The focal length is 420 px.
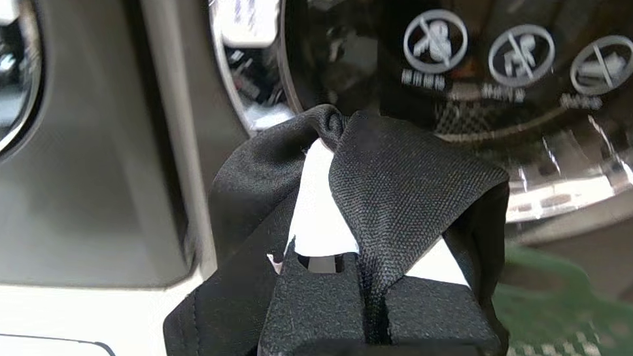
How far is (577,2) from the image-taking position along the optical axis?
0.324 meters

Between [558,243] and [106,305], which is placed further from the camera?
[106,305]

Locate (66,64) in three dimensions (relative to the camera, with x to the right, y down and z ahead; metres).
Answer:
(-0.252, -0.114, 0.424)

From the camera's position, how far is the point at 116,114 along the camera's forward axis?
481 mm

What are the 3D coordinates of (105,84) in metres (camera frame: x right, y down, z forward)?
(-0.225, -0.099, 0.450)

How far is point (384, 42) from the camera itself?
1.174 ft

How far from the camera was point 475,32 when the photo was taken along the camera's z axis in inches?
13.55

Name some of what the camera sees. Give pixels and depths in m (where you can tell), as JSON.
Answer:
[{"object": "black garment", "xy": [407, 182]}, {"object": "green laundry basket", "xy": [564, 326], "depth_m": 0.539}]

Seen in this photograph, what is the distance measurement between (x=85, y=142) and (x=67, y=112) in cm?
4.6

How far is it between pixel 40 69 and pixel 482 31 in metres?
0.422

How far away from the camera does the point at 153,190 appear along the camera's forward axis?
58.6 cm

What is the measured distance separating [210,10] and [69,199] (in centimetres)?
37.7

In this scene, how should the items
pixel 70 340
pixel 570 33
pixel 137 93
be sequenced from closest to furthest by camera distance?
pixel 570 33 < pixel 137 93 < pixel 70 340

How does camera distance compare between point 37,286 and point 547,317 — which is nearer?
point 547,317

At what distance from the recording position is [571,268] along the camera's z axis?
1.518 feet

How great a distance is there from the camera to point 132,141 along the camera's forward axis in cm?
51.6

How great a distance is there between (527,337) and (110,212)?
1.919 feet

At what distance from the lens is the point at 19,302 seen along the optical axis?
74.5 cm
